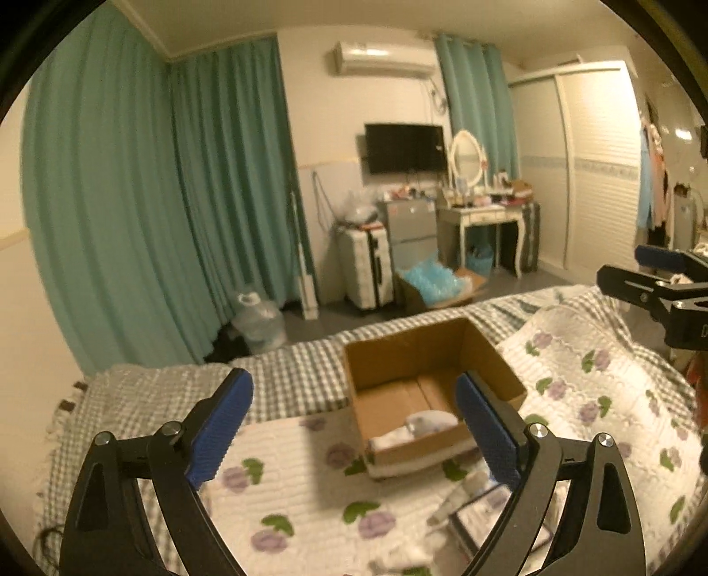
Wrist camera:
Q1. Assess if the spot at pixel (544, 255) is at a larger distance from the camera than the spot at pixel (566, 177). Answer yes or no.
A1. yes

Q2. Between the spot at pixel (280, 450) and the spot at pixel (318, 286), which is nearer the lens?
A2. spot at pixel (280, 450)

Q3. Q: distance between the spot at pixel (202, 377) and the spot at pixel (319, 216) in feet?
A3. 5.6

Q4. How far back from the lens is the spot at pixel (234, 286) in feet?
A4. 7.0

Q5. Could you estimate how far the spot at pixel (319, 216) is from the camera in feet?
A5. 6.7

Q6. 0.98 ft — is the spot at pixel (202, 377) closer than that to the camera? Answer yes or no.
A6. no

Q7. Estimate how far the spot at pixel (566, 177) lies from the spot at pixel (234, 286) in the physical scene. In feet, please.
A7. 10.1

